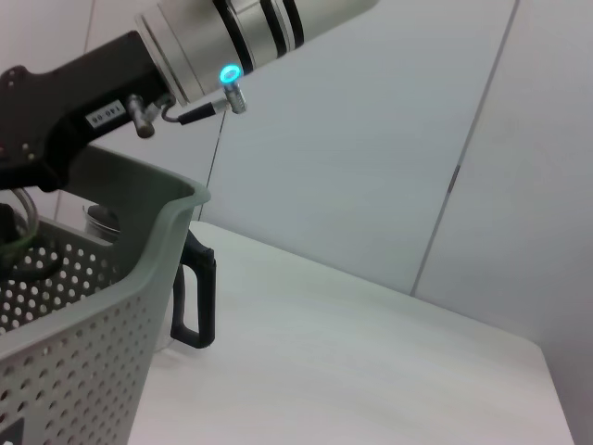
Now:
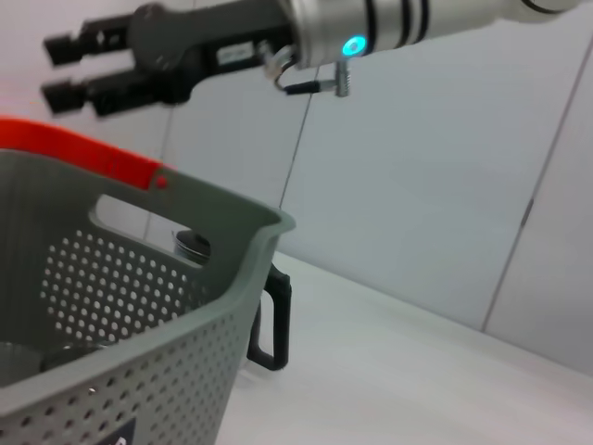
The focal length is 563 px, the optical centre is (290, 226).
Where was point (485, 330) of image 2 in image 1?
[414, 293]
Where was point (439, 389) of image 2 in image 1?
[369, 356]
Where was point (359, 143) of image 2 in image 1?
[287, 110]
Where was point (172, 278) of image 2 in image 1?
[79, 258]
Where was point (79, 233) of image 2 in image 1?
out of view
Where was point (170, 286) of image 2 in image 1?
[78, 266]
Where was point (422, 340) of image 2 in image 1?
[353, 308]
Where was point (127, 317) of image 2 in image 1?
[31, 301]
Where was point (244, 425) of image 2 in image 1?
[167, 408]
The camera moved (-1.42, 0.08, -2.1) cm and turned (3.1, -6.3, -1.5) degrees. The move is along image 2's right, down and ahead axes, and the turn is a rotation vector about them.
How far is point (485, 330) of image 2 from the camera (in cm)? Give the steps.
In image 1: (414, 293)
Lens distortion: small
With the camera's turn undone = (414, 293) rotated by (-3.1, 6.3, 1.5) degrees = (480, 331)
Parallax in x = 480 - 485 = -5 px, too small to triangulate
Estimated depth ≈ 91.0 cm
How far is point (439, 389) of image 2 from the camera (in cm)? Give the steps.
In image 1: (369, 356)
Lens distortion: small
With the camera's turn undone = (369, 356) rotated by (-3.1, 6.3, 1.5) degrees = (431, 395)
Parallax in x = 431 - 439 = -8 px, too small to triangulate
Estimated depth ≈ 65.6 cm
